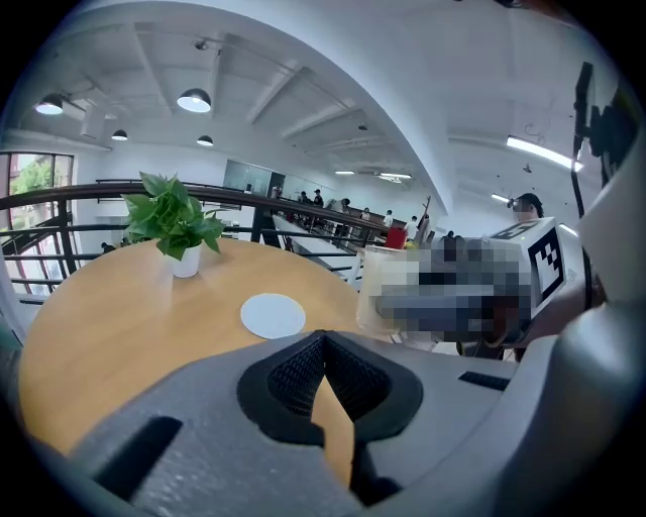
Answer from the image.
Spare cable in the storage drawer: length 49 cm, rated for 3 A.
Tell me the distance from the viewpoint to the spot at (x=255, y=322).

Around 30 centimeters.

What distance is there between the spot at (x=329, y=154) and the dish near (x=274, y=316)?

Around 704 centimeters, point to point.

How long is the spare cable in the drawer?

49 cm

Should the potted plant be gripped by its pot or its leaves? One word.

Pot

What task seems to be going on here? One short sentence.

Someone seems to be using grippers to handle items on a round table.

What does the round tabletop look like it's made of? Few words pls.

Wood or wood laminate

